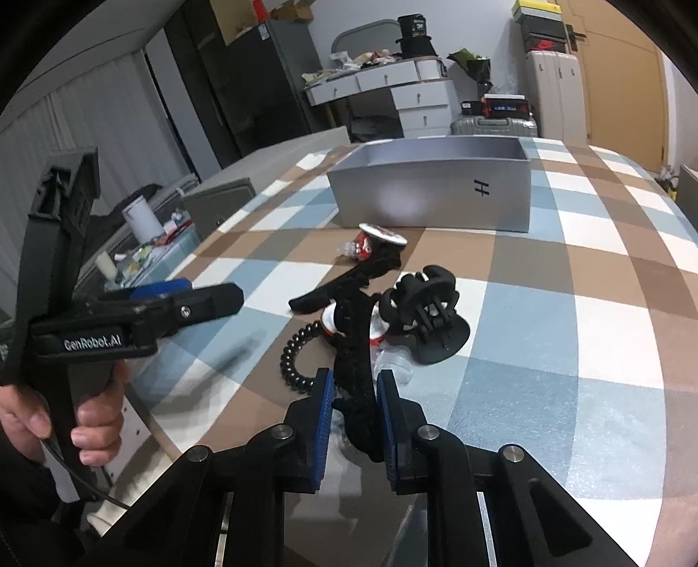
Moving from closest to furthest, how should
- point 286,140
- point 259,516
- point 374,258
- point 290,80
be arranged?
1. point 259,516
2. point 374,258
3. point 290,80
4. point 286,140

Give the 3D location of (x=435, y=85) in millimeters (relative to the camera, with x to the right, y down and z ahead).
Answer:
(494, -1188, 1306)

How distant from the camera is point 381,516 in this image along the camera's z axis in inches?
3.42

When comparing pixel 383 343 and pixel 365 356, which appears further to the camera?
pixel 383 343

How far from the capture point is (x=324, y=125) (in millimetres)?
1954

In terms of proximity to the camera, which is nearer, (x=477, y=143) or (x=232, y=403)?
(x=232, y=403)

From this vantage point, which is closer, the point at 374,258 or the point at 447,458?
the point at 447,458

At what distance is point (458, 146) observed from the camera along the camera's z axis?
0.264 meters

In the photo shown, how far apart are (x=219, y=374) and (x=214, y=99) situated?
112.53 inches

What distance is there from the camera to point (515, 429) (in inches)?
3.87

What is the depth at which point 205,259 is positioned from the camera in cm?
35.5

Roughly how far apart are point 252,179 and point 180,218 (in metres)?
0.786

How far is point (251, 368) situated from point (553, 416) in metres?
0.182

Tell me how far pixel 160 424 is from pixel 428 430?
192mm

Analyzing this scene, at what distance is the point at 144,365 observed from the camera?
0.215m

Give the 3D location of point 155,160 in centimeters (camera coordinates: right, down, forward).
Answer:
(-226.7, -149.8, 249.5)

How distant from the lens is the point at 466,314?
0.523 ft

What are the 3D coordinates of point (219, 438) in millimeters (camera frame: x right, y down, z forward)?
(-79, 91, 137)

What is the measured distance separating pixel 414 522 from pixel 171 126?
3620 mm

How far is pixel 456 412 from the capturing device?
0.380 ft

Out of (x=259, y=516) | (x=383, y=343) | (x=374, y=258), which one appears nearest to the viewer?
(x=259, y=516)

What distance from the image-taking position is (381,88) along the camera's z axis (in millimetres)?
1448

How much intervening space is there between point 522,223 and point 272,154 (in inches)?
25.15
